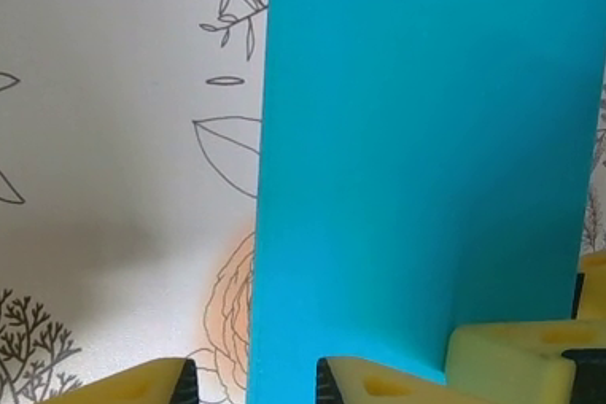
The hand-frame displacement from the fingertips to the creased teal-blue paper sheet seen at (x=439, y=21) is 4.0 centimetres right, 4.0 centimetres up and 6.4 centimetres forward.
